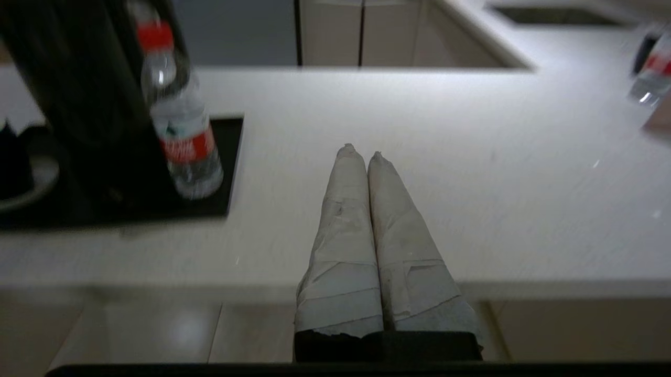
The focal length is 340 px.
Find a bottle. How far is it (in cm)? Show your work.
Location: (169, 81)
Endpoints: (149, 23), (206, 196)
Apparent size = √((206 − 149)² + (196 − 23)²) = 182 px
Actual size ≈ 21.0 cm
Distance = focal length × actual size ÷ apparent size = 340 × 21.0 ÷ 182 = 39.2 cm
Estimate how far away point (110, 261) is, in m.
0.372
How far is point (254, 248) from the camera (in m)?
0.390
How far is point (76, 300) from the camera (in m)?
0.362
